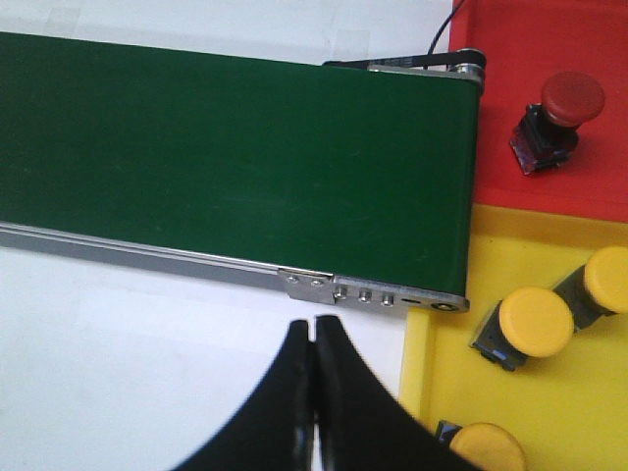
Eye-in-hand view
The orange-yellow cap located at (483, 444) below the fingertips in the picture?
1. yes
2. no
1
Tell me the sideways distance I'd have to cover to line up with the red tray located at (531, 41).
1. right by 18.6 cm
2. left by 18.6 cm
1
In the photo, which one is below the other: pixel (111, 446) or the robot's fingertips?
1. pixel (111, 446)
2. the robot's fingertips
1
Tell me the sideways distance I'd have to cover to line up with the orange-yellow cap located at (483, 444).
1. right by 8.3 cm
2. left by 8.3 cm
1
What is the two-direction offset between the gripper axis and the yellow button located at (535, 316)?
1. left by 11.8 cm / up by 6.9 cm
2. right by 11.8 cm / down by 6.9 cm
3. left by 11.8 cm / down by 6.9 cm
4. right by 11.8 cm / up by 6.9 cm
2
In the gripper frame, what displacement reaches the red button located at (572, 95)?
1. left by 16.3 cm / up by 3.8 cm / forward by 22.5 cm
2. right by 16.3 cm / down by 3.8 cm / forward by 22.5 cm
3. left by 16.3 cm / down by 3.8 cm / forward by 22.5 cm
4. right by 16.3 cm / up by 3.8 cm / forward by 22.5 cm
4
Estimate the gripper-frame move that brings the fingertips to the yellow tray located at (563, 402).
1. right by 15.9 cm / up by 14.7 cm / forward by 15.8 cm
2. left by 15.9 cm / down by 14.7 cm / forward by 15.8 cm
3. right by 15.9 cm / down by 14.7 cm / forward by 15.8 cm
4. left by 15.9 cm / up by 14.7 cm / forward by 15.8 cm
3
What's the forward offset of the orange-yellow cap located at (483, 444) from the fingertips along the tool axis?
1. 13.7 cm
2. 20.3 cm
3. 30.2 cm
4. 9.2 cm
4
